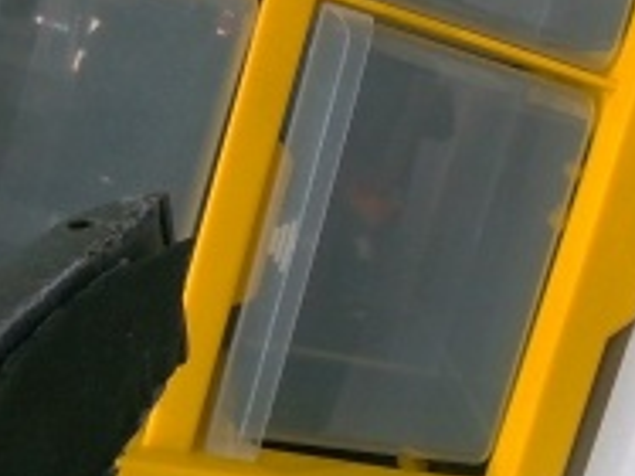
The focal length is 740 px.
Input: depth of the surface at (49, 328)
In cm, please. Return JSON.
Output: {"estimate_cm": 7.2}
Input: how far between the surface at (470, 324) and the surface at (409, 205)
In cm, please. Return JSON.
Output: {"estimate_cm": 4.0}
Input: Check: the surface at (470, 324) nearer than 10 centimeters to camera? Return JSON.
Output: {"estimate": false}
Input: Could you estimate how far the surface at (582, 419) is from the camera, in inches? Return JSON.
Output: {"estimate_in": 8.8}
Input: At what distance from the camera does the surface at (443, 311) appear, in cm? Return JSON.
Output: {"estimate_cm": 20.5}
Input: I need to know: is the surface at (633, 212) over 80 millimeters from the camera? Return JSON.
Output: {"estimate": true}
